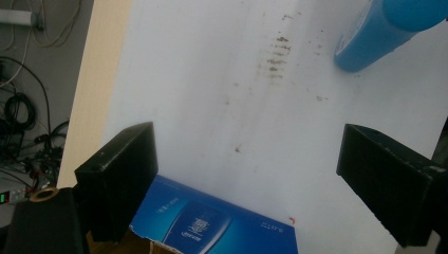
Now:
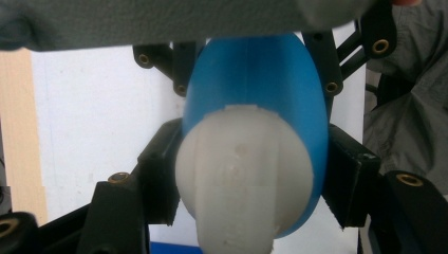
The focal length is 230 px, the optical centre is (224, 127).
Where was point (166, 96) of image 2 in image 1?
[251, 54]
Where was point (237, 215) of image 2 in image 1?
out of view
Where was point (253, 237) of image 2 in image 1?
out of view
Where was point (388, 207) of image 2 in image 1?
on the gripper
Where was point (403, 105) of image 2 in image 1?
out of view
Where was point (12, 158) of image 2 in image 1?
[85, 76]
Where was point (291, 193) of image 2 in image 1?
out of view
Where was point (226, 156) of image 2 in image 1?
out of view
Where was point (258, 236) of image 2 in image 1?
out of view
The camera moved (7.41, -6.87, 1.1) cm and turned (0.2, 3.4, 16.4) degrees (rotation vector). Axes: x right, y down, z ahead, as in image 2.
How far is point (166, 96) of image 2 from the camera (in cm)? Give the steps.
Match in image 1: (251, 54)
Lens distortion: small
Without the rotation = (251, 54) rotated by (-0.2, -3.4, -16.4) degrees = (216, 52)
Parallax in x = 216 − 166 = 50 px
Pixels from centre = 216 − 224 = -8 px
Depth = (focal length × move right − pixels from centre × move ahead) ÷ parallax = (230 × 7.41 − (-8) × 1.1) ÷ 50 = (1704.3 − (-8.8)) ÷ 50 = 1713.1 ÷ 50 = 34.3 cm
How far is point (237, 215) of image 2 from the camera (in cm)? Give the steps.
Match in image 1: out of view, so can't triangulate
Depth ≈ 5.7 cm
